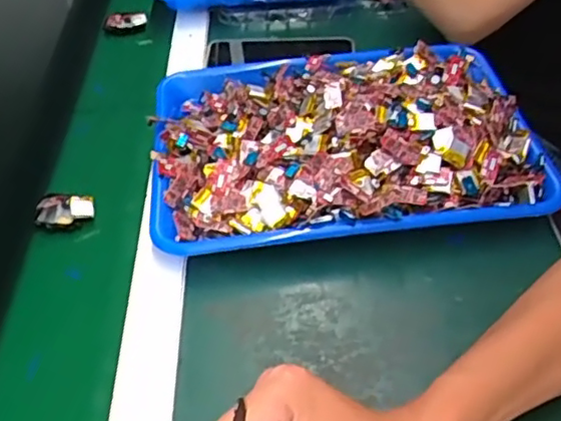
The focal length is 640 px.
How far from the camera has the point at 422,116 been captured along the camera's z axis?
511mm

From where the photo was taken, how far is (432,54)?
644 mm

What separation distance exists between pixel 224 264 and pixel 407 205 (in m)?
0.148

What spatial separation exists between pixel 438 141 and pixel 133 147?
0.985ft

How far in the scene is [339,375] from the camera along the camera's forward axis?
43.1 centimetres

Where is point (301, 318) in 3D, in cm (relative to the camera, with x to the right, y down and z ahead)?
(1.5, 7.9, 46.6)

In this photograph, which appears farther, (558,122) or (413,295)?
(558,122)

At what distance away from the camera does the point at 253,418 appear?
302 millimetres

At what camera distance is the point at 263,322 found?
0.466m

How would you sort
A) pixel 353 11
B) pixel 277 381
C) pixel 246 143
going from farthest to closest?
pixel 353 11 → pixel 246 143 → pixel 277 381

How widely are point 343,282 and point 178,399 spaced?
0.151 m

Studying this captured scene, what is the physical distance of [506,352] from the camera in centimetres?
36.6

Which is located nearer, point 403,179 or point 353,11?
point 403,179

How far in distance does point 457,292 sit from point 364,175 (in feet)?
0.371

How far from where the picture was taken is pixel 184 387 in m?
0.430

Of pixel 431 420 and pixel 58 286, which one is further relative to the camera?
pixel 58 286

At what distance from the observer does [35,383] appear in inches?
17.61

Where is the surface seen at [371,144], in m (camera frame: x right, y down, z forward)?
(0.073, -0.053, 0.514)

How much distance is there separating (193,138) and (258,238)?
4.85 inches

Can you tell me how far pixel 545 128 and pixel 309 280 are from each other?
20.07 inches

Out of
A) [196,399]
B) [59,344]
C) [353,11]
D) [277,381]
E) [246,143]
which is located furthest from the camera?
[353,11]

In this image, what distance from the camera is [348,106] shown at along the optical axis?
21.53 inches

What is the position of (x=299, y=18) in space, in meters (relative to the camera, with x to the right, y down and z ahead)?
(0.022, -0.233, 0.772)
